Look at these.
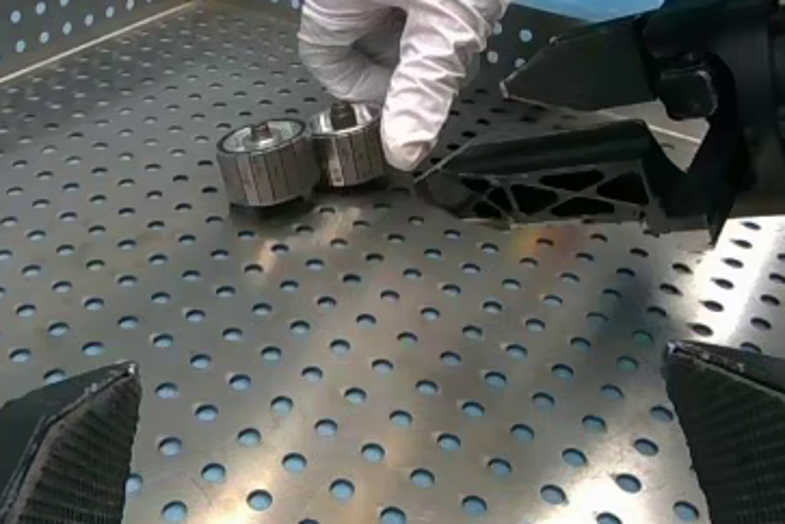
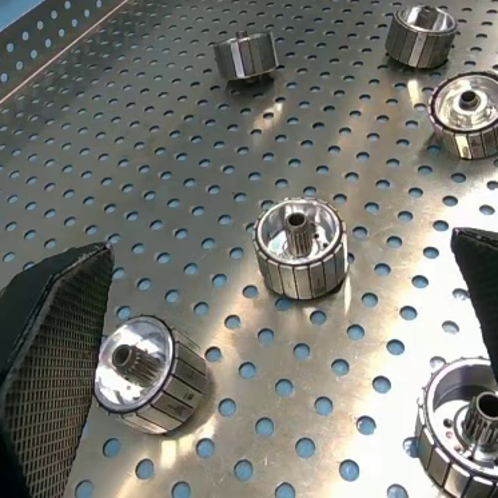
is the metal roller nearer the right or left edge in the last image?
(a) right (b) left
(a) right

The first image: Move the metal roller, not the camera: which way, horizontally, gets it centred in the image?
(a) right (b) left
(a) right

